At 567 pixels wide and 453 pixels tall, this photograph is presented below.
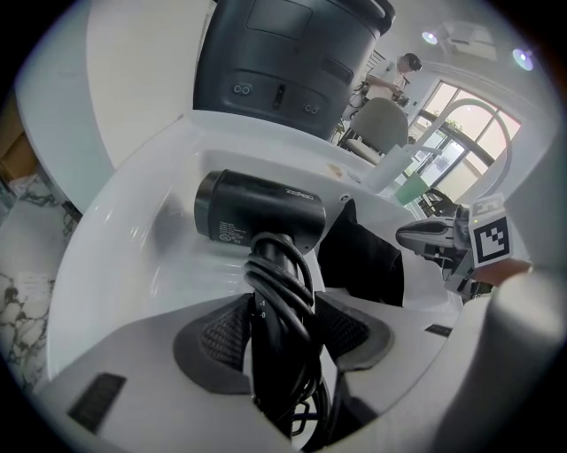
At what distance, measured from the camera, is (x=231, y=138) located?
192mm

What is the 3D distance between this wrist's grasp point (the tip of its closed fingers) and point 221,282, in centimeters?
6.8

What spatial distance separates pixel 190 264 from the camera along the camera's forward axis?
11.9 centimetres

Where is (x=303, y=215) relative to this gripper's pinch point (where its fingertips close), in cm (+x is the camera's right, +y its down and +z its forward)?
(1.2, -6.5, 0.8)

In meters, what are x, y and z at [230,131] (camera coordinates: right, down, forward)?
(-0.092, -0.175, 0.202)

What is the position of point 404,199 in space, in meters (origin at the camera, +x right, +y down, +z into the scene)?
(0.362, -0.084, 0.309)

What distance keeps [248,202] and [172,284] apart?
4.27 inches

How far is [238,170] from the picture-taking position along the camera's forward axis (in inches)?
7.53

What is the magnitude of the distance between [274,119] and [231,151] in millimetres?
322

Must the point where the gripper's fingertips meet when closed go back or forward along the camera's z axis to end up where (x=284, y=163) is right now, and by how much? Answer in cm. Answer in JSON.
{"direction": "forward", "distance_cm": 9.3}

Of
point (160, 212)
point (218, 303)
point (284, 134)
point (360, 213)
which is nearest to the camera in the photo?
point (218, 303)

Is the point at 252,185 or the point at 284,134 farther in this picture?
the point at 284,134

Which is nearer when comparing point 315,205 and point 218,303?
point 218,303

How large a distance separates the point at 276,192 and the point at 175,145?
169mm

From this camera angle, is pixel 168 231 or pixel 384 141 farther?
pixel 384 141

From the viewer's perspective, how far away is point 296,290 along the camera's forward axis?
0.316ft

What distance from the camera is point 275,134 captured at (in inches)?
9.05

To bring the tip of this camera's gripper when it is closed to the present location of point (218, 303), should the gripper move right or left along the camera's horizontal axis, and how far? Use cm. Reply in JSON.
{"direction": "left", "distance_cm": 5.3}

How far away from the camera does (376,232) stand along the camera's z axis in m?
0.381

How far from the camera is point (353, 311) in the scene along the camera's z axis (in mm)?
68

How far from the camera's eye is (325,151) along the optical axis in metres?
0.263

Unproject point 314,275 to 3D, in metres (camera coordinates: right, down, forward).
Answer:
(0.042, 0.060, 0.161)

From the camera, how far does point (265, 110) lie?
34.3 centimetres

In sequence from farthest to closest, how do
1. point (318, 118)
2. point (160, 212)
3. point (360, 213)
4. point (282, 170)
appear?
1. point (318, 118)
2. point (360, 213)
3. point (282, 170)
4. point (160, 212)

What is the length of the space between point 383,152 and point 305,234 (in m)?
0.891

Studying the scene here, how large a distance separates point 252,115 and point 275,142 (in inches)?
9.84

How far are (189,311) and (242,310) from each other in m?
0.037
